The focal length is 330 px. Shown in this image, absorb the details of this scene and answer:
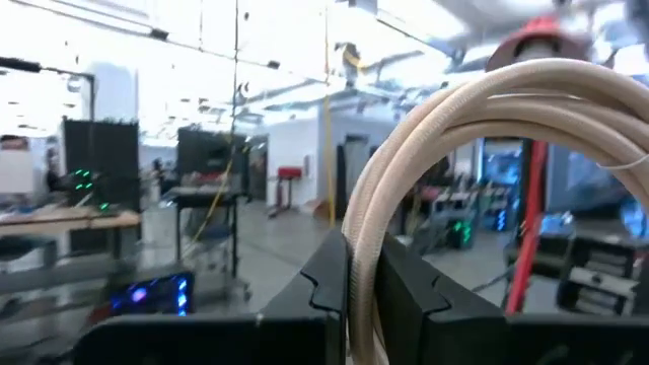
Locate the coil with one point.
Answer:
(456,152)

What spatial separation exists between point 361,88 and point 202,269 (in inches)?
142.20

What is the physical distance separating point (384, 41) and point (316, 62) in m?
1.01

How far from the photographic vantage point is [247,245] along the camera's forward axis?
464.1cm

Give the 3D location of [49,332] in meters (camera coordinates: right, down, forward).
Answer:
(-1.852, 0.974, 2.167)

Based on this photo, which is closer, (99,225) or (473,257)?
(99,225)

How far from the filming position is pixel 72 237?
223.3cm

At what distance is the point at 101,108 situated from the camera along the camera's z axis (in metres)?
3.23

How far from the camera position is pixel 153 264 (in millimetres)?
2371

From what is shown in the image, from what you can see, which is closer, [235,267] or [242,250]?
[235,267]

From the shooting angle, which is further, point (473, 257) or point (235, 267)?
point (473, 257)

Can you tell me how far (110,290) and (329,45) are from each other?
402.9 cm

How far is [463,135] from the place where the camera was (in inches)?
3.93

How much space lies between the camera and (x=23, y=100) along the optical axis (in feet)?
8.58

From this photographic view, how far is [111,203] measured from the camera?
2.47m

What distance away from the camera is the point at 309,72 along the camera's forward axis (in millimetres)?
4813

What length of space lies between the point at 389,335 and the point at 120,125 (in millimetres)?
2979

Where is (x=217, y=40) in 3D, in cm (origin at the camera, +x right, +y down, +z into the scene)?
(-132.6, -176.4, 394.7)
